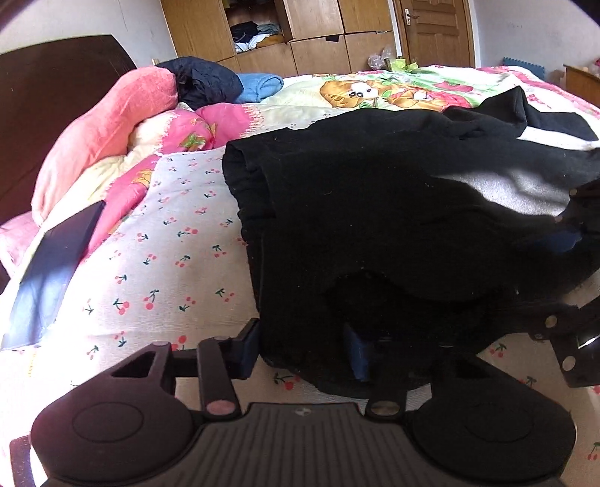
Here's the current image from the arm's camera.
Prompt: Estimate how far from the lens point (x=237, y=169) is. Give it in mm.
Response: 321mm

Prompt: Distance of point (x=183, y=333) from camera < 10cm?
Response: no

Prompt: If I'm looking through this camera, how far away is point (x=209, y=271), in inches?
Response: 8.3in

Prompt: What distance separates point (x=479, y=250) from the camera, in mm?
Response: 162mm

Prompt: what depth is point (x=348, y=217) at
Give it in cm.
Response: 20.9cm

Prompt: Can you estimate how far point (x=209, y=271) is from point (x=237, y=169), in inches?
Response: 6.3in

